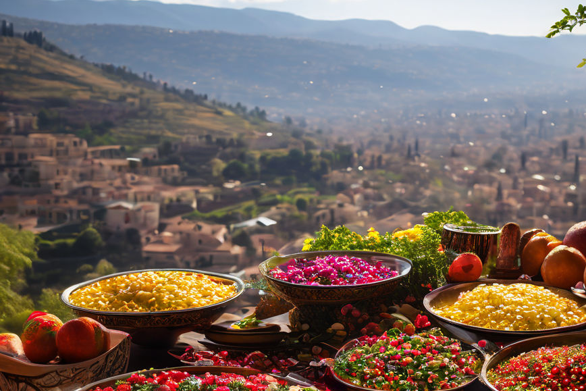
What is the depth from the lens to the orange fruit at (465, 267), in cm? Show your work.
Edges: (448, 268), (482, 268)
Actual span across the view ≈ 19.8 cm
Apparent span = 482 − 448 = 34 px
Focal length ≈ 550 px
Distance = focal length × actual span ÷ apparent span = 550 × 19.8 ÷ 34 = 320.3 cm
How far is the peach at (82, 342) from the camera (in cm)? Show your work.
Edges: (55, 339), (108, 339)
Actual span across the view ≈ 19.7 cm
Apparent span = 108 − 55 = 53 px
Distance = focal length × actual span ÷ apparent span = 550 × 19.7 ÷ 53 = 204.4 cm
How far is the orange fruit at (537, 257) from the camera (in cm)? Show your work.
Edges: (548, 234), (523, 273)
Actual span across the view ≈ 30.3 cm
Apparent span = √((548 − 523)² + (273 − 234)²) = 46 px
Distance = focal length × actual span ÷ apparent span = 550 × 30.3 ÷ 46 = 362.3 cm
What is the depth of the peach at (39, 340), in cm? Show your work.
Edges: (39, 311), (39, 363)
Actual span across the view ≈ 19.6 cm
Apparent span = 363 − 311 = 52 px
Distance = focal length × actual span ÷ apparent span = 550 × 19.6 ÷ 52 = 207.3 cm
